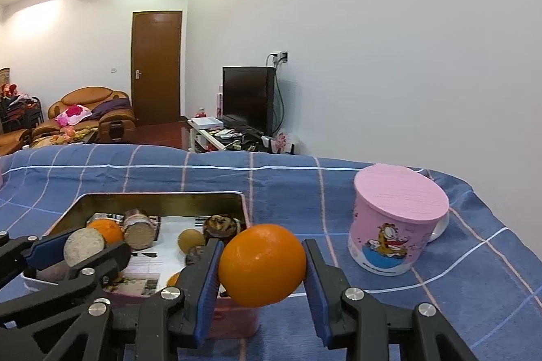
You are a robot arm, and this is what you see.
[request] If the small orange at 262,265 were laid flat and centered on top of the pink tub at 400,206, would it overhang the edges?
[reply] no
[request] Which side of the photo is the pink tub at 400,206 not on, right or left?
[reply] left
